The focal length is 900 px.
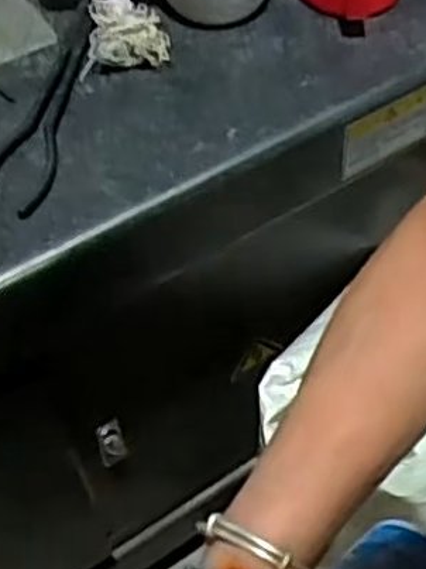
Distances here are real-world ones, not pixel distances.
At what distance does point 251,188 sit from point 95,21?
206 millimetres

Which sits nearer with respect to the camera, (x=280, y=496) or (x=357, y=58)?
(x=280, y=496)

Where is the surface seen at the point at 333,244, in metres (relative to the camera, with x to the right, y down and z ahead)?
(0.142, -0.047, 1.046)

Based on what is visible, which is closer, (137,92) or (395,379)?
(395,379)

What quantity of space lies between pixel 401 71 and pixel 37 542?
0.670 metres

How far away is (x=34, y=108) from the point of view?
767mm

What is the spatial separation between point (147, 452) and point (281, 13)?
53.1 centimetres

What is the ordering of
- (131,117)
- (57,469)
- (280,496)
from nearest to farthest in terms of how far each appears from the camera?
(280,496)
(131,117)
(57,469)

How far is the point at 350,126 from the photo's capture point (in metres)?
0.757

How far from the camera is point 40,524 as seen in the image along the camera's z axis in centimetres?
102.9

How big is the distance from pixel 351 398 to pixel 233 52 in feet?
1.633

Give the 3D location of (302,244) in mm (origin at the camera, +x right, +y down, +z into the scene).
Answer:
(104, -45, 1026)

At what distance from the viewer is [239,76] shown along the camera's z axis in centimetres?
77.5

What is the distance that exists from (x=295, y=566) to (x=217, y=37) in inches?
22.22

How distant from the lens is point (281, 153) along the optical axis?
2.407ft

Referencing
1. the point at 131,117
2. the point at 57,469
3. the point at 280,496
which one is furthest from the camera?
the point at 57,469

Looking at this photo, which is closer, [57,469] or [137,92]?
[137,92]

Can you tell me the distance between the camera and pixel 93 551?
1172 millimetres

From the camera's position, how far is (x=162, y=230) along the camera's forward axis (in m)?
0.725

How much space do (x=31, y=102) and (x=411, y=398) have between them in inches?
20.01

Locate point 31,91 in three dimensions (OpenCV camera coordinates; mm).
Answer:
(-152, -164, 785)

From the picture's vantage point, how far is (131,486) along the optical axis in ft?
3.609

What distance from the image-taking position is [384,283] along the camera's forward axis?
374mm
